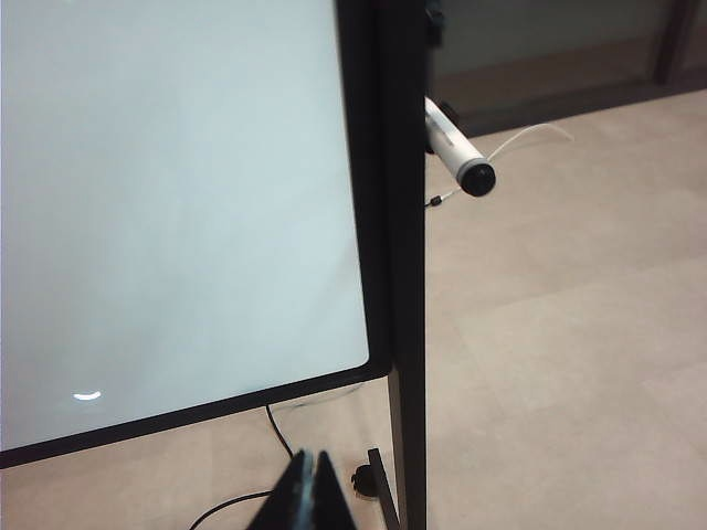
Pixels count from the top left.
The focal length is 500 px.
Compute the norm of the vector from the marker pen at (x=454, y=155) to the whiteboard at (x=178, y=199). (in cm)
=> 13.6
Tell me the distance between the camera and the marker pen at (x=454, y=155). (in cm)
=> 22.6
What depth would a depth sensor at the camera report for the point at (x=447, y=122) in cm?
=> 25.0
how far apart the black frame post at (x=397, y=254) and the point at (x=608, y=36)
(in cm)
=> 205.9
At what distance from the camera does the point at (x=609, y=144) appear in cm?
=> 191.4
